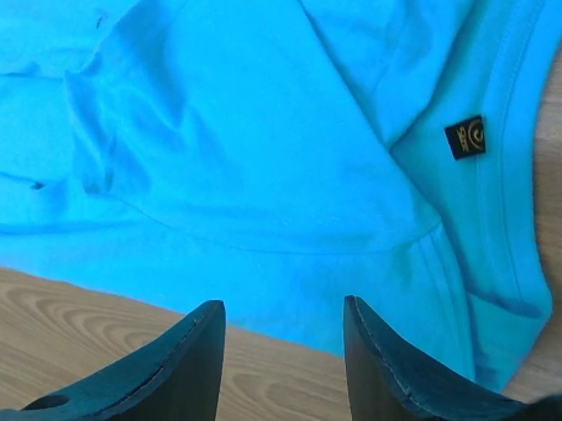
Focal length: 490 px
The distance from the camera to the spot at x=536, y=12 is 20 centimetres.
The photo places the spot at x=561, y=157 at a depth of 20 centimetres.
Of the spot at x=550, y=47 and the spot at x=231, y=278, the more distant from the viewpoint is the spot at x=231, y=278.
